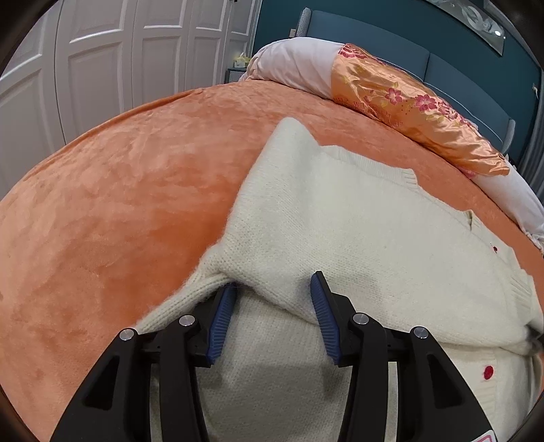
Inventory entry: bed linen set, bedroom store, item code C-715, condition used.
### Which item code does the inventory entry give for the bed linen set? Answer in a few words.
Item code C-715

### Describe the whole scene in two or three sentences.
A bed with a plush orange cover stands in a room with white panelled doors on the left and a teal wall behind it. A pale, crumpled piece of fabric lies on the bed, with pillows near the blue headboard. Black gripper fingers reach in from the bottom of the view.

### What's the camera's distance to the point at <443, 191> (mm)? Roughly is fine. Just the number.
291

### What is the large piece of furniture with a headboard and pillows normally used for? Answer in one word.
Sleeping

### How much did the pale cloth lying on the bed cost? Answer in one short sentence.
The photo can't tell us what the cloth cost.

